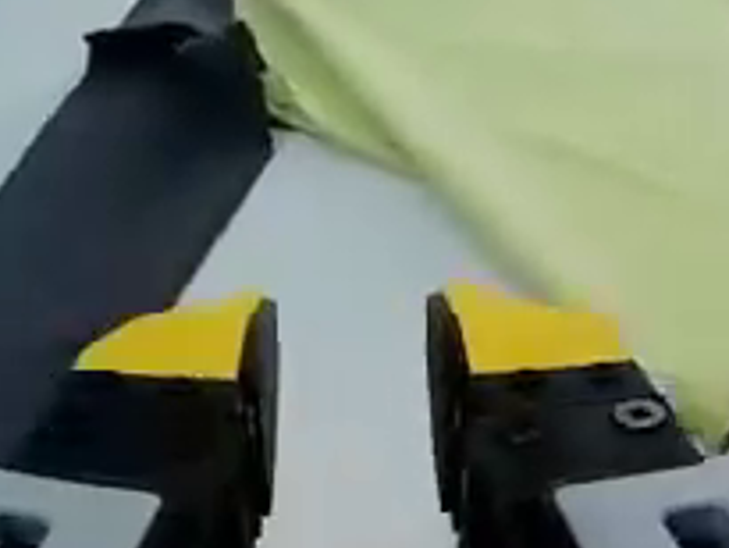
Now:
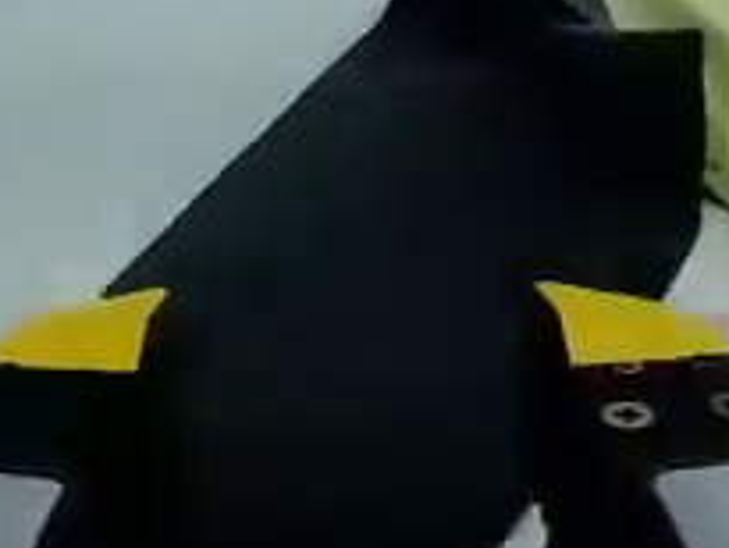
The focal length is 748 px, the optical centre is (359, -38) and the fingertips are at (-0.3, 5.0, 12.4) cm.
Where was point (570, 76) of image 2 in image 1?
[199, 82]
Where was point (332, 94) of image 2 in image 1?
[46, 147]
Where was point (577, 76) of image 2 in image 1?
[203, 80]
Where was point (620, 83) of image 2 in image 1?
[231, 77]
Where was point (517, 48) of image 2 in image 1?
[166, 72]
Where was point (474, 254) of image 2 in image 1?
[132, 244]
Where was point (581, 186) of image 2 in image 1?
[198, 166]
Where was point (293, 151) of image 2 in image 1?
[17, 202]
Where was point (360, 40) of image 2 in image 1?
[67, 99]
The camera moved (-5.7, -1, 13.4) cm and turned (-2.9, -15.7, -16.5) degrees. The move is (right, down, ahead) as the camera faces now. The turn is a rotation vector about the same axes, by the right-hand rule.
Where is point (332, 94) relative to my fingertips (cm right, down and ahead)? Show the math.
Same point in image 1: (46, 147)
Lens distortion: too large to triangulate
Estimated depth ≈ 24.2 cm
Right of the camera = (x - centre x) * depth / focal length = (332 - 359) * 24.2 / 748 = -0.9 cm
Down from the camera = (y - centre y) * depth / focal length = (94 - (-38)) * 24.2 / 748 = 4.3 cm
Offset = (right, down, depth) - fingertips = (-0.9, 4.3, 24.2) - (-0.3, 5.0, 12.4) = (-0.6, -0.7, 11.8) cm
Is that point where the fingertips would close? no
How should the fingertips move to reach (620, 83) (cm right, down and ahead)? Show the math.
Same point in image 1: (231, 77)
Lens distortion: too large to triangulate
Estimated depth ≈ 20.8 cm
Right of the camera ≈ 7.7 cm
Down from the camera ≈ 3.6 cm
Offset = (right, down, depth) - fingertips = (7.7, 3.6, 20.8) - (-0.3, 5.0, 12.4) = (8.0, -1.4, 8.4) cm
Is that point where the fingertips would close? no
